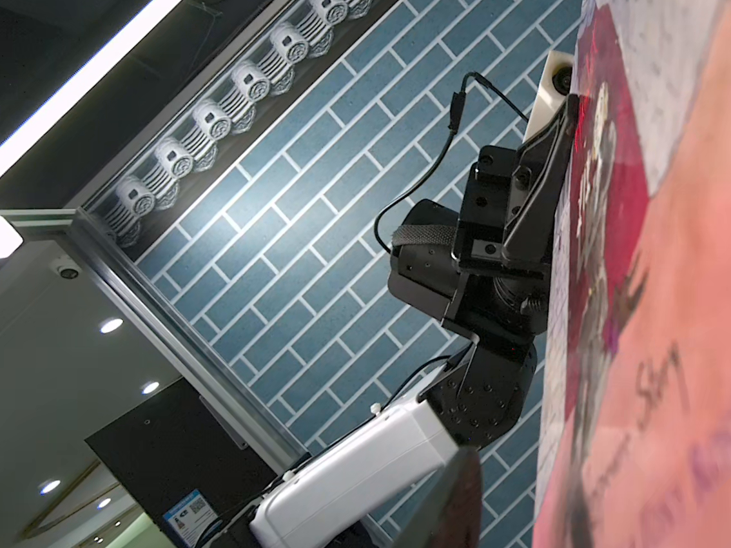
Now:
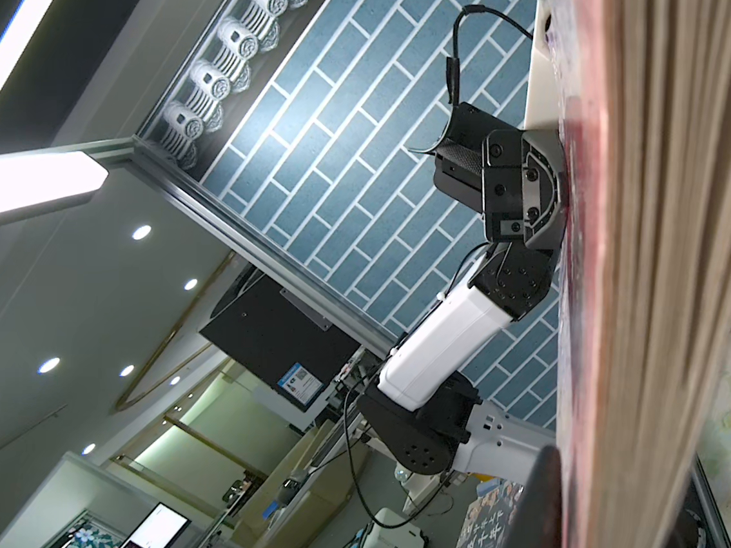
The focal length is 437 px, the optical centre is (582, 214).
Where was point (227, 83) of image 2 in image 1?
[191, 161]
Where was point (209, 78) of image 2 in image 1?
[173, 156]
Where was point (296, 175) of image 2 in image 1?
[240, 262]
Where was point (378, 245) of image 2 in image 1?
[316, 348]
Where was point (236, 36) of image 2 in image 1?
[211, 117]
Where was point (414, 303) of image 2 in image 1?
[347, 422]
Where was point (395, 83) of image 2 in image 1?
[363, 173]
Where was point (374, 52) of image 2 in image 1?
[346, 141]
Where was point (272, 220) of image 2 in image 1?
[203, 310]
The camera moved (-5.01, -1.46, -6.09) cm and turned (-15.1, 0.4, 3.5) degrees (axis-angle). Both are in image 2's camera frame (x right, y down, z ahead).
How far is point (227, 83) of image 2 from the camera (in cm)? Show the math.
In image 1: (191, 161)
Lens distortion: small
Without the rotation = (191, 161) rotated by (15.1, -0.4, -3.5) degrees = (154, 63)
Shift in x = 154 − 227 = -73 px
Pixels from centre = 154 − 582 = -428 px
Depth = (focal length × move right − pixels from centre × move ahead) / shift = (437 × (-5.01) − (-428) × (-6.09)) / (-73) = (-2189.37 − 2606.52) / (-73) = -4795.89 / (-73) = 65.7 cm
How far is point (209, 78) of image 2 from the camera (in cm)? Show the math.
In image 1: (173, 156)
Lens distortion: small, but non-square pixels can throw off triangulation
Depth ≈ 65.3 cm
